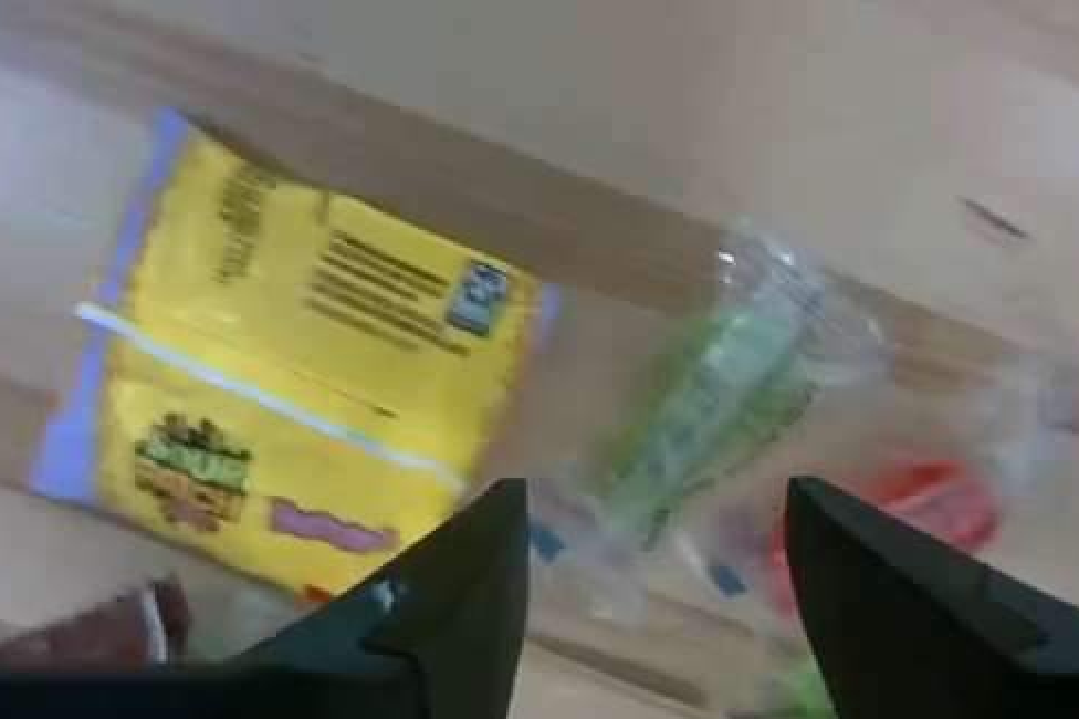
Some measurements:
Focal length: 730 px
Is a yellow packet visible?
yes

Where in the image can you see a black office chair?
no black office chair in this image

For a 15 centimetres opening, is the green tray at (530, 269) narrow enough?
can't see any green tray

